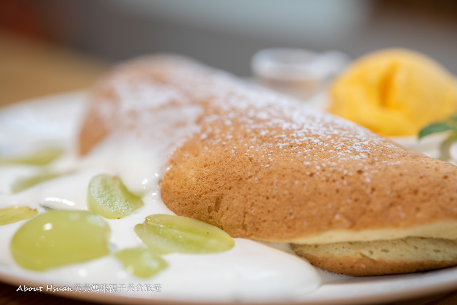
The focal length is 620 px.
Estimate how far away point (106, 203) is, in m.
0.168
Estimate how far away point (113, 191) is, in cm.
17.5
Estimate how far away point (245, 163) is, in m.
0.163
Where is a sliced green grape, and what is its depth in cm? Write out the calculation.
Location: (182, 235)
Opposite edges: (135, 229), (234, 242)
Size in the image = sqrt((234 - 135)^2 + (242 - 229)^2) = 100 px
Real size ≈ 2.5 cm
Distance = focal length * real size / size in the image = 620 * 2.5 / 100 = 15.5 cm
